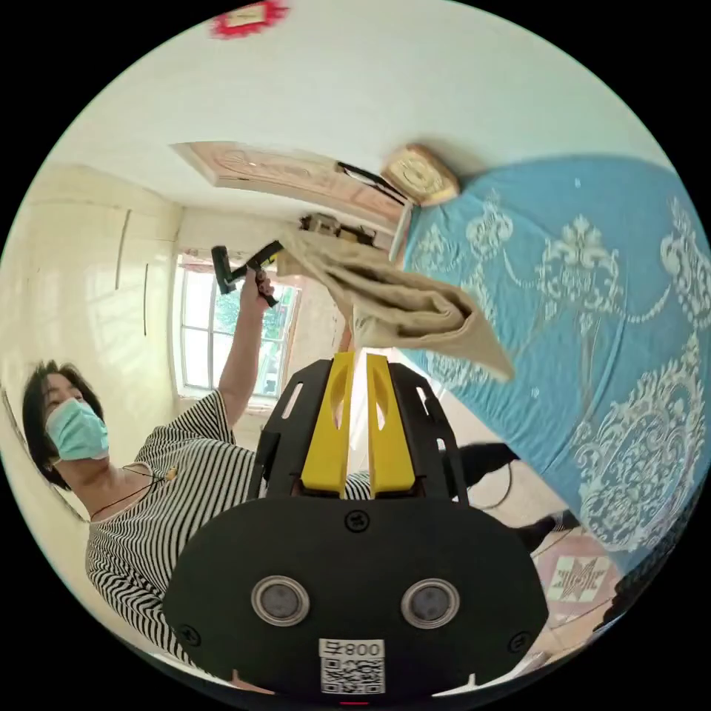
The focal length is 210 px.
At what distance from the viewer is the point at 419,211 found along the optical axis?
0.977m

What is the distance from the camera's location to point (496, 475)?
953 millimetres

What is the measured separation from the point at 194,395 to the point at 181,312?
1.616 metres

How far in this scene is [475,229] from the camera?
2.093 ft

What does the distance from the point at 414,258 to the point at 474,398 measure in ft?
2.642

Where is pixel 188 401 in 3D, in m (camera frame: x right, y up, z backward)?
(-3.300, -0.749, -3.173)

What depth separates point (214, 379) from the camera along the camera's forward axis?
135.06 inches

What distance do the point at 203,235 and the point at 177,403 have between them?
3039mm

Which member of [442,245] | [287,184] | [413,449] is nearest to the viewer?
[413,449]

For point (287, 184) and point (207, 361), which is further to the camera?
point (207, 361)

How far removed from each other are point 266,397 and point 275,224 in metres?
3.085

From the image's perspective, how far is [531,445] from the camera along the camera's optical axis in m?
0.390

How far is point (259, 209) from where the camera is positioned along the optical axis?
2.103m

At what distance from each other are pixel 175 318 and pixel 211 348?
2.833ft

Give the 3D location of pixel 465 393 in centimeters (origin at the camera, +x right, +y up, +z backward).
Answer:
(35.5, -10.4, -63.3)

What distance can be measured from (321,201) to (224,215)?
180.5 cm

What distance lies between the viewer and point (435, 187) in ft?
2.484

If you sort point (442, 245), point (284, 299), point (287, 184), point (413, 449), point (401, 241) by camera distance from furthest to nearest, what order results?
point (284, 299) > point (287, 184) > point (401, 241) > point (442, 245) > point (413, 449)

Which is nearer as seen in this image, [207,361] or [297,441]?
[297,441]

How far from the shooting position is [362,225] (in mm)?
2022

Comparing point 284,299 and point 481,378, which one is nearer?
point 481,378

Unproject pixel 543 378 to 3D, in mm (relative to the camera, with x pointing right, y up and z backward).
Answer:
(461, -39, -394)

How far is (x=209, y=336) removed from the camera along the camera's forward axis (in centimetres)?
312.0
